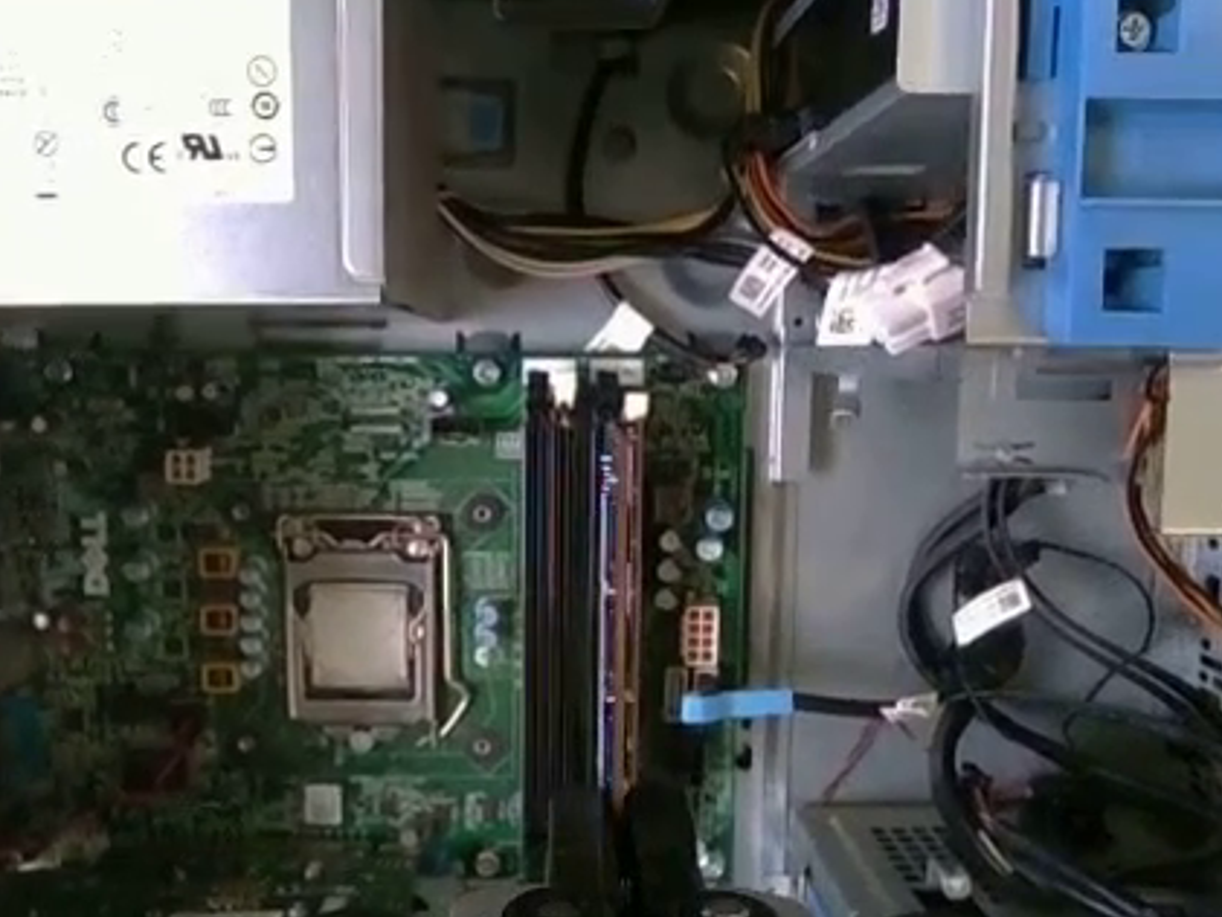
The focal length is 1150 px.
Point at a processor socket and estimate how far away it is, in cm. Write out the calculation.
Location: (367, 573)
Opposite edges: (361, 515), (361, 726)
Apparent size = 726 − 515 = 211 px
True size ≈ 6.7 cm
Depth = focal length × true size ÷ apparent size = 1150 × 6.7 ÷ 211 = 36.5 cm
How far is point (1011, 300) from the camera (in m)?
0.206
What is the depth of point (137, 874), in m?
0.346
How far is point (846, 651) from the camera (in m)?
0.379
